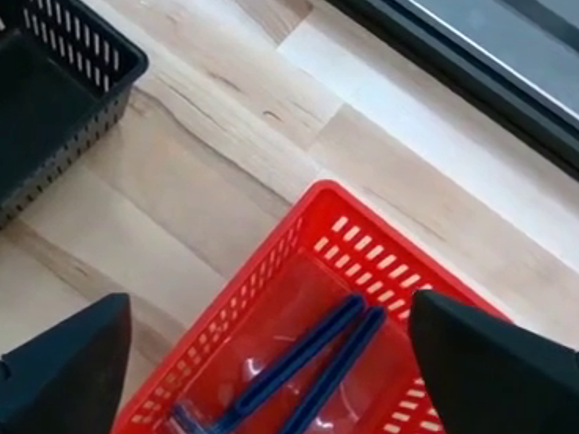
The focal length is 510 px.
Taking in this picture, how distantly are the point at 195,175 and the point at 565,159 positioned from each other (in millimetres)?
220

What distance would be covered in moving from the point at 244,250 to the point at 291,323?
46 mm

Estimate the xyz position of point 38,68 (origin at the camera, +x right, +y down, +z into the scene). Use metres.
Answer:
(-0.144, -0.086, 0.284)

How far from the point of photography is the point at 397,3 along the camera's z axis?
1.067 feet

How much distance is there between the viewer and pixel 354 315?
268 mm

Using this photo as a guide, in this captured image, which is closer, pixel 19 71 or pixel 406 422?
pixel 406 422

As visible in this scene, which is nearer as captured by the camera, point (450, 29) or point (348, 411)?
point (348, 411)

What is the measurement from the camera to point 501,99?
1.042ft

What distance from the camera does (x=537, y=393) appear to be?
3.07 inches

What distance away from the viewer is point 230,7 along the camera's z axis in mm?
323

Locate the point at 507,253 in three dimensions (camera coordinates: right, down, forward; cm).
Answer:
(12.3, 2.1, 30.6)

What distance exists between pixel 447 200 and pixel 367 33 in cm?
11.8

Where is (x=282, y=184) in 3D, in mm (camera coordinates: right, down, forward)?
(-5, -18, 292)

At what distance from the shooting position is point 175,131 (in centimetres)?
29.0

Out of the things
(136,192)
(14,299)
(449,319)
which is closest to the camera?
(449,319)

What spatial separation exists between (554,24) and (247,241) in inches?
42.40

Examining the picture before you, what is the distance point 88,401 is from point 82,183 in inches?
8.33

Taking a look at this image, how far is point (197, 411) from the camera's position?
236 millimetres

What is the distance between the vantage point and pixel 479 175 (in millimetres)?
319

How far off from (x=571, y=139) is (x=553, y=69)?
858mm

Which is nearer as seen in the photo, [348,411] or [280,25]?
[348,411]

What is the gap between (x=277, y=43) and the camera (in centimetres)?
32.1

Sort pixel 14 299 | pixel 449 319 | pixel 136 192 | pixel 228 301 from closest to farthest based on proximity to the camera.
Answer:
pixel 449 319, pixel 228 301, pixel 14 299, pixel 136 192
